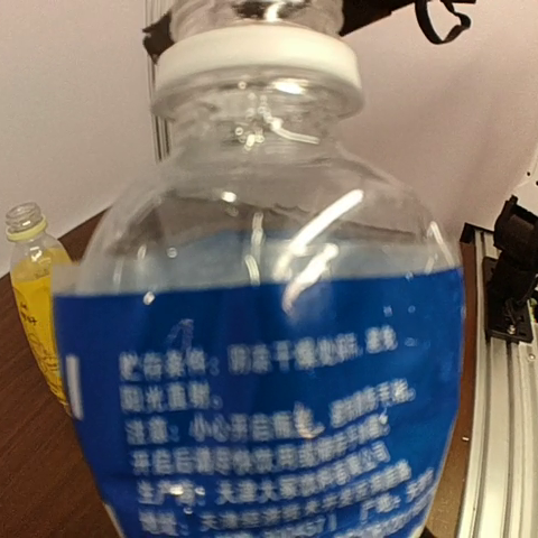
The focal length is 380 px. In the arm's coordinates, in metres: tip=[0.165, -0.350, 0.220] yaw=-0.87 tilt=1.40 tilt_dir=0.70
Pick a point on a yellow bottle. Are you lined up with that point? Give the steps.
Yellow bottle: at (38, 251)
Spot straight below the gripper: below the picture
Error right in the picture ≈ -0.176 m
Error up in the picture ≈ 0.142 m
Picture right, in the arm's axes = (cos(yaw), sin(yaw)) = (cos(-0.87), sin(-0.87)) = (0.645, -0.764)
Picture up, in the arm's axes = (-sin(yaw), cos(yaw)) = (0.764, 0.645)
Move = error right * picture right + error up * picture up = -0.176 * (0.645, -0.764) + 0.142 * (0.764, 0.645) = (-0.005, 0.226) m
Target = tip + move = (0.165, -0.350) + (-0.005, 0.226) = (0.160, -0.124) m
Distance to move = sqrt((-0.005)^2 + 0.226^2) = 0.226 m
Lined up (within 0.02 m)? 0.226 >= 0.02, so no
